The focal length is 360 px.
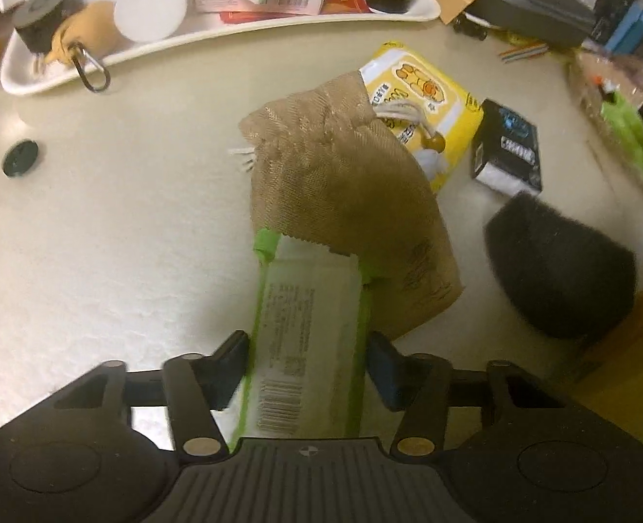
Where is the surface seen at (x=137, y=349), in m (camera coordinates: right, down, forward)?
(-0.090, 0.043, 0.157)

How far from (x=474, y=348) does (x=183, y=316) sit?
0.160 metres

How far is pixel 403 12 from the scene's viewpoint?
0.998 feet

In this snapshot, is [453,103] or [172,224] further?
[453,103]

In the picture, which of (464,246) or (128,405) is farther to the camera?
(464,246)

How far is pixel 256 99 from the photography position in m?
0.225

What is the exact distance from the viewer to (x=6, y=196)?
165 millimetres

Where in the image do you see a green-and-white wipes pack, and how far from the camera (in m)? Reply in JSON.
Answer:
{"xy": [306, 336], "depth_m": 0.138}

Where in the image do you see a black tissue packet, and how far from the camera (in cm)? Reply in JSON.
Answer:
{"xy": [508, 152], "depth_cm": 21.7}

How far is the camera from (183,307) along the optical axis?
6.66 inches

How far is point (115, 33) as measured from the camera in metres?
0.187

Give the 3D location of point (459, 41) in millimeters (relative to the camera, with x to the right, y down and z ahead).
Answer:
(150, -234, 313)

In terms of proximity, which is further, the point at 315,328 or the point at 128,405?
the point at 315,328

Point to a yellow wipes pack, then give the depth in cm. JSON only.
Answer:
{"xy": [428, 93], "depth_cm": 19.8}

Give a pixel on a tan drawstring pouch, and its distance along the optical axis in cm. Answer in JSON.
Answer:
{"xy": [345, 190], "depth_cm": 16.3}

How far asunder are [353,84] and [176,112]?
0.126 metres

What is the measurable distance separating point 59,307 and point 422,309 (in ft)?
0.634

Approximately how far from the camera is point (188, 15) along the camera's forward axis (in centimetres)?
23.5

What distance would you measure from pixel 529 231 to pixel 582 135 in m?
0.249

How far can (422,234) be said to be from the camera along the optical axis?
0.171m

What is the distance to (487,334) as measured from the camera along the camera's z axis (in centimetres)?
19.6

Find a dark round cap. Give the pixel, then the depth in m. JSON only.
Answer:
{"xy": [21, 158], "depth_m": 0.173}
